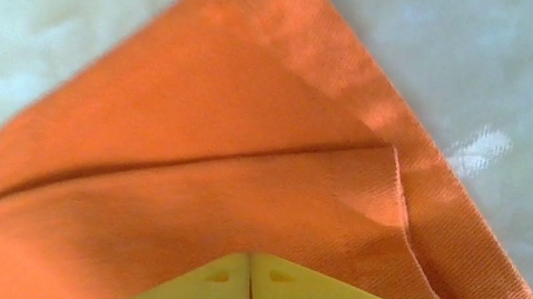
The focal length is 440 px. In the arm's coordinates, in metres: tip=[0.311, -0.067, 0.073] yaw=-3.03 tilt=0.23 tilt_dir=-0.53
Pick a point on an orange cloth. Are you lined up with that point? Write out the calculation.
Orange cloth: at (240, 128)
Where the gripper would land: (279, 157)
Offset right in the picture ≈ -0.014 m
Offset up in the picture ≈ 0.009 m
Picture right, in the arm's axes = (cos(yaw), sin(yaw)) = (cos(-3.03), sin(-3.03)) = (-0.994, -0.111)
Picture up, in the arm's axes = (-sin(yaw), cos(yaw)) = (0.111, -0.994)
Move = offset right × picture right + offset up × picture up = -0.014 × (-0.994, -0.111) + 0.009 × (0.111, -0.994) = (0.015, -0.007) m
Goal = tip + move = (0.311, -0.067) + (0.015, -0.007) = (0.326, -0.074) m
Distance to move = √(0.015² + (-0.007)²) = 0.017 m
Lined up (within 0.02 m)? 0.017 < 0.02, so yes
